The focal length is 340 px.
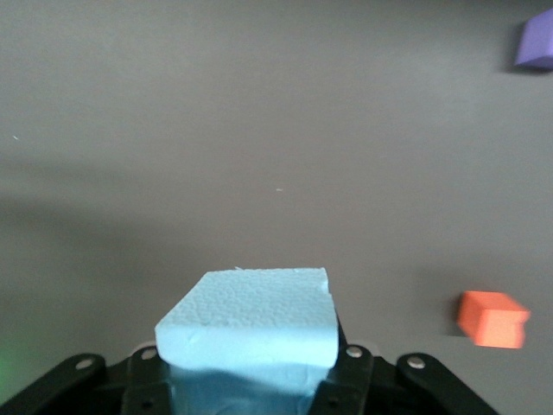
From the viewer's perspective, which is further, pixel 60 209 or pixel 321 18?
pixel 60 209

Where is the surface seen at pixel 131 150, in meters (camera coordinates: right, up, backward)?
(-0.232, 0.091, -0.525)

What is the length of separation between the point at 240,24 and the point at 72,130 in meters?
0.31

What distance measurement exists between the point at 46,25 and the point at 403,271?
666mm

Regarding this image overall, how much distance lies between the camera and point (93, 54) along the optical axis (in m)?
0.50

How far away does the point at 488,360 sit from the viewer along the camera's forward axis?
57.4cm

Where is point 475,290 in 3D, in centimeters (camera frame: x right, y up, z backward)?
(32.6, -13.6, -54.9)

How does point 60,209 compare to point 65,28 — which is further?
point 60,209

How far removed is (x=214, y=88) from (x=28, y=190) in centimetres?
35.3

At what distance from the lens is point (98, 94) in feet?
1.67

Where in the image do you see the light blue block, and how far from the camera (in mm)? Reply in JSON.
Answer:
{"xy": [251, 332], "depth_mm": 102}

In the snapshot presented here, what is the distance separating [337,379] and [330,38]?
0.48m

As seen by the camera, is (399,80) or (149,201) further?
(149,201)

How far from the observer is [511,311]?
49.1 cm

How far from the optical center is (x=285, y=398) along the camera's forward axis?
4.10 inches

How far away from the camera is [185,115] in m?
0.51

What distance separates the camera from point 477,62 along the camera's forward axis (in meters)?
0.48

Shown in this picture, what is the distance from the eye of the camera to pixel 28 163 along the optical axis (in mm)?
536
